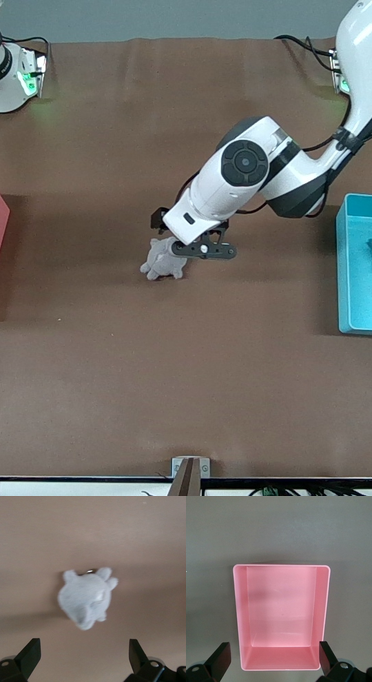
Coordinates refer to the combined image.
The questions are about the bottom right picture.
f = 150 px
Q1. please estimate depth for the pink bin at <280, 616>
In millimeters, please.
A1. Around 511 mm

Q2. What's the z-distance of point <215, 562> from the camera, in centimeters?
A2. Around 46 cm

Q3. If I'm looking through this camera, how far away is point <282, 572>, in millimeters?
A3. Around 469 mm

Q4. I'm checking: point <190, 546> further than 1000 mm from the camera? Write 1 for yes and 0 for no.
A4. 0

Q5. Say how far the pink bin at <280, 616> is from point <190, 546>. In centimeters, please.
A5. Around 35 cm

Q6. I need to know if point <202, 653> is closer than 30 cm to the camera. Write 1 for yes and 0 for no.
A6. 0

